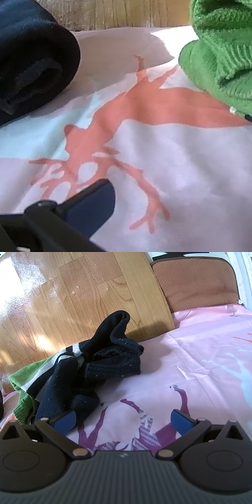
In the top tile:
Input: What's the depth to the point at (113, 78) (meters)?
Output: 0.326 meters.
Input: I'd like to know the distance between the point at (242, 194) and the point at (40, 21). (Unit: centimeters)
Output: 22.4 centimeters.
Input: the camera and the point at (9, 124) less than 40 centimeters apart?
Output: Yes.
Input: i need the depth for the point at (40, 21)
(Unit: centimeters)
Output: 27.7 centimeters.
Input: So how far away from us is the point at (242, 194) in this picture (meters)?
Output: 0.174 meters.
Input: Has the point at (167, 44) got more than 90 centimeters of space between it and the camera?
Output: No.
